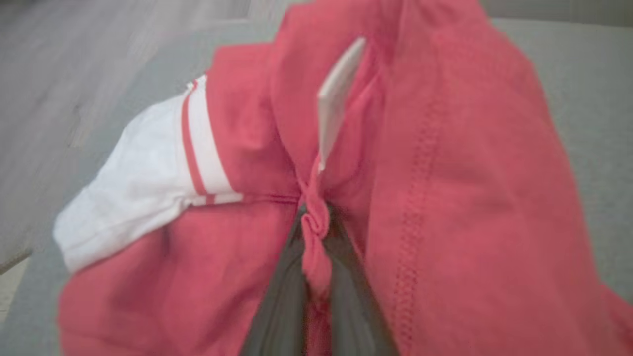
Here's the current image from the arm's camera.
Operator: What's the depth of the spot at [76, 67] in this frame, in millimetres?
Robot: Approximately 823 mm.
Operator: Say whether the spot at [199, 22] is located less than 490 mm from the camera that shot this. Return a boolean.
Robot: false
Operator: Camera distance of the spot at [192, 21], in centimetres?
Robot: Somewhere near 92.8 cm.
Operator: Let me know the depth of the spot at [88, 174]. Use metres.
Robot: I'd estimate 0.175 m.
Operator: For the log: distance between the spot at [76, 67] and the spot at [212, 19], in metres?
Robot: approx 0.525 m
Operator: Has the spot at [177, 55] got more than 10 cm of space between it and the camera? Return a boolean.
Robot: true
